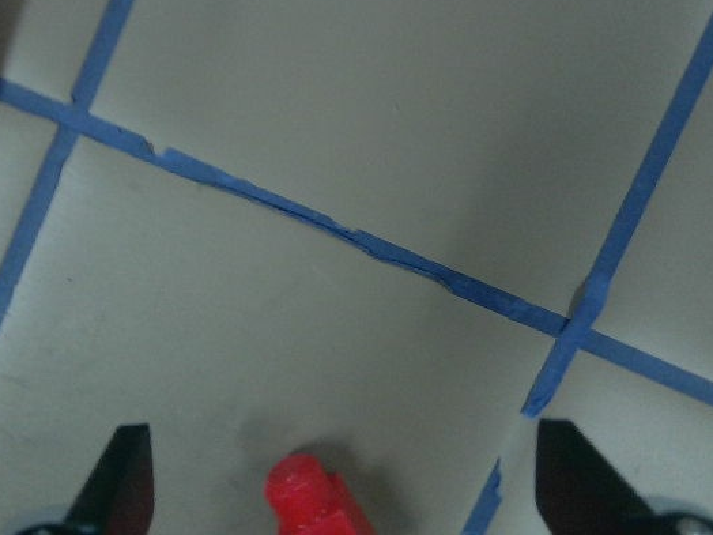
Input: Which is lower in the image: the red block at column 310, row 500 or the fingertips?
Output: The red block at column 310, row 500
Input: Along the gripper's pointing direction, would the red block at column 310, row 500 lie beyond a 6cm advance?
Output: Yes
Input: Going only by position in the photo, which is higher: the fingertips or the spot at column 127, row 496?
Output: The fingertips
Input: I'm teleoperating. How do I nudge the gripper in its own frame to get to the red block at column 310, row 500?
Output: Left: 0.6cm, then down: 6.9cm, then forward: 8.9cm
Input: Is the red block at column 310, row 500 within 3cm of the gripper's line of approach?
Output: No
